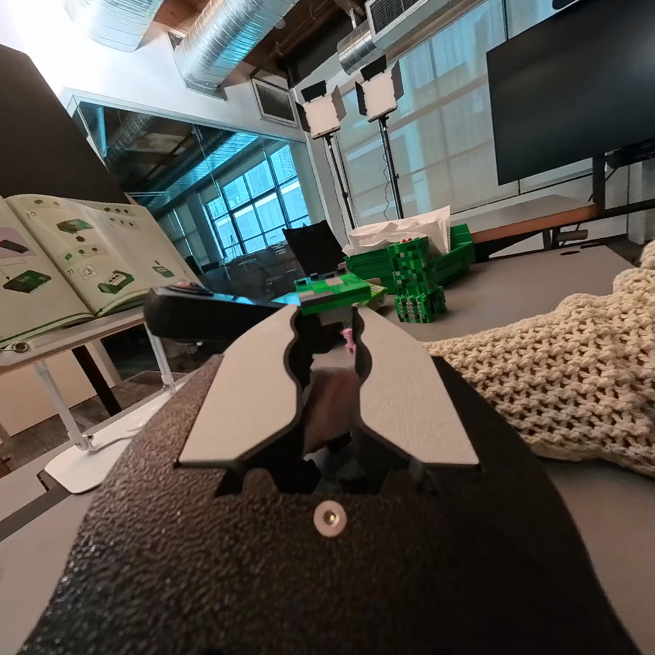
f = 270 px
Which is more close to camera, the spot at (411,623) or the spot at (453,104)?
The spot at (411,623) is closer.

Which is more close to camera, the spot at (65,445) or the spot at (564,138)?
The spot at (65,445) is closer.

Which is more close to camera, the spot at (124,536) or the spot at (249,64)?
The spot at (124,536) is closer.

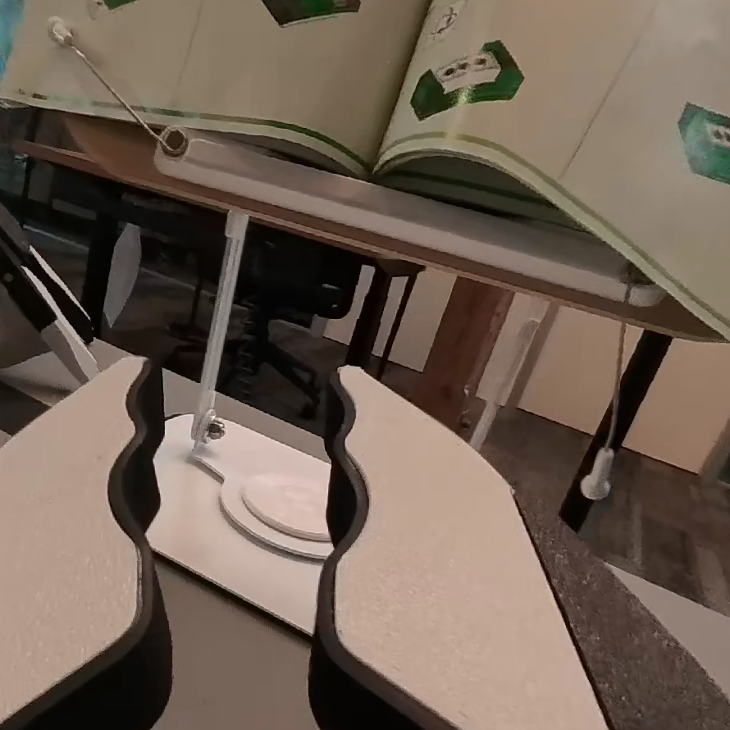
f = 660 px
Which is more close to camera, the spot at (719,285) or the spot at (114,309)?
The spot at (719,285) is closer.

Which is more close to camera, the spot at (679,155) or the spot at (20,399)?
The spot at (679,155) is closer.

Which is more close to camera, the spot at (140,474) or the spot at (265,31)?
The spot at (140,474) is closer.

